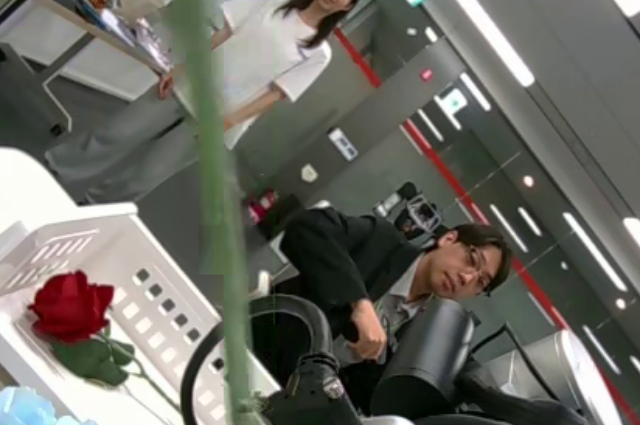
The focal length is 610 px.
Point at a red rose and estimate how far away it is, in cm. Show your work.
Position in the image: (61, 307)
Edge pixels: (39, 291), (105, 325)
Size in pixels = √((105 − 39)² + (325 − 291)²) = 74 px
Actual size ≈ 7.5 cm
Distance from the camera = focal length × actual size ÷ size in pixels = 610 × 7.5 ÷ 74 = 61.8 cm
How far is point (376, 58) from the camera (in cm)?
568.6
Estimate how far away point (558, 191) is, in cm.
544.5
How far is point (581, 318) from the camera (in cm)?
549.2
